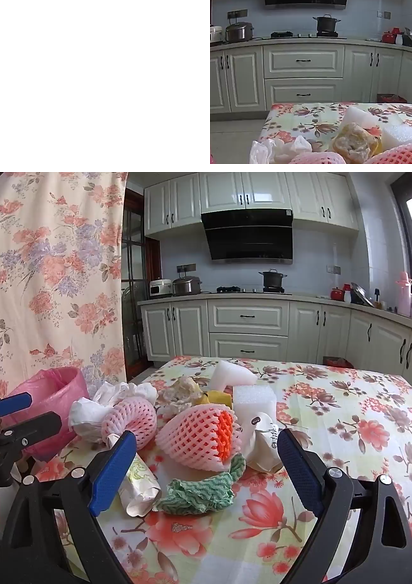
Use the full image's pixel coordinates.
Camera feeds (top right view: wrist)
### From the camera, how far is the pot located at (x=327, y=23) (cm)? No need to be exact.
I'd estimate 192 cm.

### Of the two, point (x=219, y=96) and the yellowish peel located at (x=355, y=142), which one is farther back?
Point (x=219, y=96) is the more distant one.

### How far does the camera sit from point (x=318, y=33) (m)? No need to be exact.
1.98 m.

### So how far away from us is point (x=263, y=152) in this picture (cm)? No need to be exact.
26 cm.

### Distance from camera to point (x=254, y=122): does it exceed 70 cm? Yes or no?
Yes.

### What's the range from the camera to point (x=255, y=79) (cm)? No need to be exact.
Depth: 179 cm.

